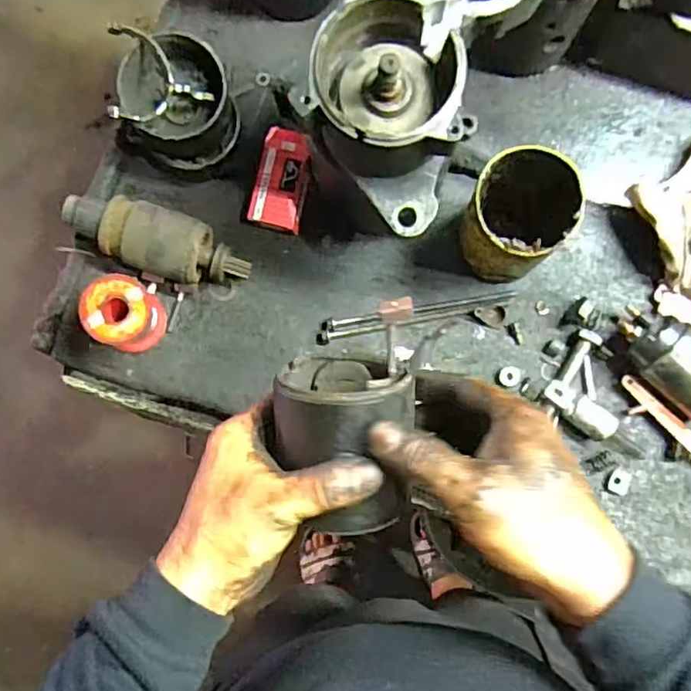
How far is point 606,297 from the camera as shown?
0.515 meters

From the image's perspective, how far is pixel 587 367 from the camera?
1.659 feet

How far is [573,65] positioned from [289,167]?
0.849 ft

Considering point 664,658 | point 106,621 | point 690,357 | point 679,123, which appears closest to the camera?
point 664,658

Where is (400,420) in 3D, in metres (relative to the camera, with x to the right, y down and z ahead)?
(0.029, 0.041, 0.319)

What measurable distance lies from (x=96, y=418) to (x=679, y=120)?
117.3 centimetres

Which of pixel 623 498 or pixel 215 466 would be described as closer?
pixel 215 466

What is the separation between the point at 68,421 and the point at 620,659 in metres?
1.217

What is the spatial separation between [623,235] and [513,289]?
102 mm

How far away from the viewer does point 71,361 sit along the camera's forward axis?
0.512 meters

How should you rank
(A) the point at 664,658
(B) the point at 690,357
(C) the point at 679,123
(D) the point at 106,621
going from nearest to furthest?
(A) the point at 664,658 → (D) the point at 106,621 → (B) the point at 690,357 → (C) the point at 679,123

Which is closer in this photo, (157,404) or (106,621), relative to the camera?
(106,621)

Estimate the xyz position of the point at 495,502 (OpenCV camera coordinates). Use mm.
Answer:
(70, 74, 276)

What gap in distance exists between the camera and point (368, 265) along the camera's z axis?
53.5 centimetres

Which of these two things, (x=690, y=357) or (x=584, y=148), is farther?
(x=584, y=148)

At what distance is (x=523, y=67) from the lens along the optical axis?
0.517 metres

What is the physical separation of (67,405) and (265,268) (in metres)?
0.896

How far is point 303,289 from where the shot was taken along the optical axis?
536mm

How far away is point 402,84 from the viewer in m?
0.385

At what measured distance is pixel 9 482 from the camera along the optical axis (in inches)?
47.21

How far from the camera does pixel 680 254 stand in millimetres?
474

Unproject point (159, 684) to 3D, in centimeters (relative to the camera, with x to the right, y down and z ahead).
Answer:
(-9.5, 17.5, 29.7)

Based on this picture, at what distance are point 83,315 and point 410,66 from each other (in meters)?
0.288
